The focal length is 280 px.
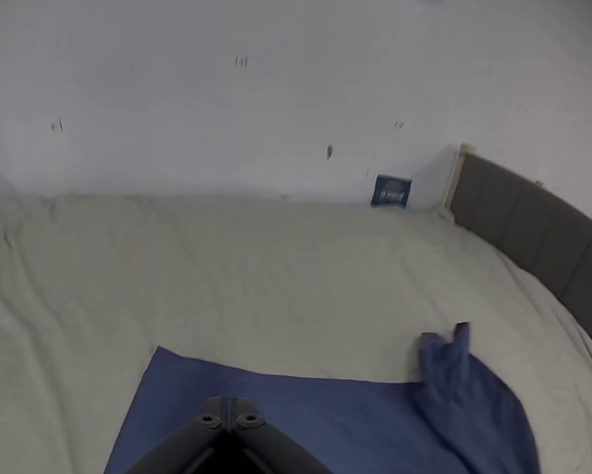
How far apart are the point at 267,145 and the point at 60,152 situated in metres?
0.750

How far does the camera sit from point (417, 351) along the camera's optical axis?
428 millimetres

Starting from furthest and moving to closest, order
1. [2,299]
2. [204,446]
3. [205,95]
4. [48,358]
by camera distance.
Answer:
1. [205,95]
2. [2,299]
3. [48,358]
4. [204,446]

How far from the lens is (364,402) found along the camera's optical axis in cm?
32.1

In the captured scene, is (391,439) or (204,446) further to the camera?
(391,439)

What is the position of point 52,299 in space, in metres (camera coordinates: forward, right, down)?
(0.342, -0.400, 0.096)

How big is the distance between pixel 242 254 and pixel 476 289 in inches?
23.28

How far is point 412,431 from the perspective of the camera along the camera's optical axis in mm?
294

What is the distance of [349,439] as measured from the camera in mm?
272

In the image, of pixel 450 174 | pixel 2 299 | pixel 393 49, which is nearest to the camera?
pixel 2 299

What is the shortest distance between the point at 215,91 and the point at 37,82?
2.121ft

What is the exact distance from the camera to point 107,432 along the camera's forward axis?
204mm

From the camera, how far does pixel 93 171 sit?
32.08 inches

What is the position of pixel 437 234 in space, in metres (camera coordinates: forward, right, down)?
(0.934, 0.496, -0.022)

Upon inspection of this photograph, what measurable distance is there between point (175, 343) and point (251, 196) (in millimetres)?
666

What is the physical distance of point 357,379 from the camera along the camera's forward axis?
35.8 centimetres

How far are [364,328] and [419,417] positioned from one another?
175 mm

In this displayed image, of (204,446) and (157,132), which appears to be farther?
(157,132)

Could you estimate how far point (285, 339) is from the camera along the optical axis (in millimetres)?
398

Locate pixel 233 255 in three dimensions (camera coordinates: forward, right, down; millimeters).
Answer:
(579, -129, 39)

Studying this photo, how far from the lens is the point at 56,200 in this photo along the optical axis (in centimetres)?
69.3

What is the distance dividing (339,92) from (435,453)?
1.023 m
